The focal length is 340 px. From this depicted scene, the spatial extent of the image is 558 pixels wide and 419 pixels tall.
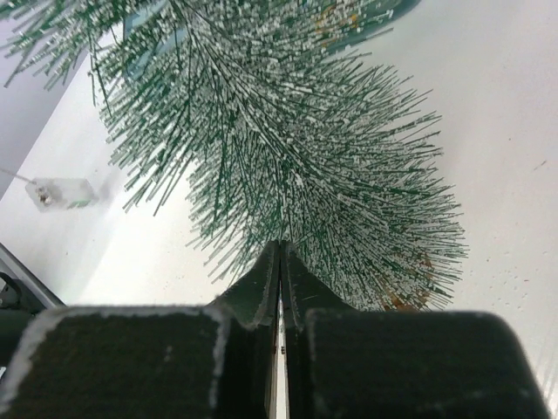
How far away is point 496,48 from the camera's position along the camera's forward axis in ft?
0.96

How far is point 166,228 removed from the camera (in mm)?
386

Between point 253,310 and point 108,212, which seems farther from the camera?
point 108,212

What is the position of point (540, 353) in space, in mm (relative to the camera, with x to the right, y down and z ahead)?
(166, 91, 216)

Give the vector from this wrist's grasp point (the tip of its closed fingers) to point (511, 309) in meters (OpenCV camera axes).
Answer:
(0.157, 0.050, 0.080)

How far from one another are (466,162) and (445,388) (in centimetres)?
28.4

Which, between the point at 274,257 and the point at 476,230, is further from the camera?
the point at 476,230

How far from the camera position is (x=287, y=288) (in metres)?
0.10

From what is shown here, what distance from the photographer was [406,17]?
0.34 m

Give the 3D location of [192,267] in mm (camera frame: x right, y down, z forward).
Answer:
(-94, 58, 354)

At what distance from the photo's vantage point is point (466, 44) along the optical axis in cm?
30.5

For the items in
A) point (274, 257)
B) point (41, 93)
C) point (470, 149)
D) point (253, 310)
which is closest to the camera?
point (253, 310)

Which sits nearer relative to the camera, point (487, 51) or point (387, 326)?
point (387, 326)

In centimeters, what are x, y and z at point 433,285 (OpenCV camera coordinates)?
(11.3, 5.5, 25.4)

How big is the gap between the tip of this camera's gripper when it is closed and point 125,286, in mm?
304

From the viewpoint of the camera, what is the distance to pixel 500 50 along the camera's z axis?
0.953 ft

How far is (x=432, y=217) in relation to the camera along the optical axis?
0.27m

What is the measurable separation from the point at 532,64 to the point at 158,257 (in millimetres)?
396

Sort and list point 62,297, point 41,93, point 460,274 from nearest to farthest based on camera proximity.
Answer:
point 460,274, point 62,297, point 41,93

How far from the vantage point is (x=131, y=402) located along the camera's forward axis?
0.094ft

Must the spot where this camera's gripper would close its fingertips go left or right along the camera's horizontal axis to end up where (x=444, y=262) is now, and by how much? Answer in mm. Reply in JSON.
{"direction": "right", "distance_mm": 123}

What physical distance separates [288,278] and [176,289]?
283 mm

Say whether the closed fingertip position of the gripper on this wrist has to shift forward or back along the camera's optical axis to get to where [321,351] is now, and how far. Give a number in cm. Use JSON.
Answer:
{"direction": "back", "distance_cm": 11.8}

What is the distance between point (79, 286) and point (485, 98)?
0.48 m

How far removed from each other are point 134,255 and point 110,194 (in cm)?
10.7

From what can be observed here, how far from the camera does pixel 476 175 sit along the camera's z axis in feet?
0.87

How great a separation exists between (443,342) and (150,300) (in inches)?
14.85
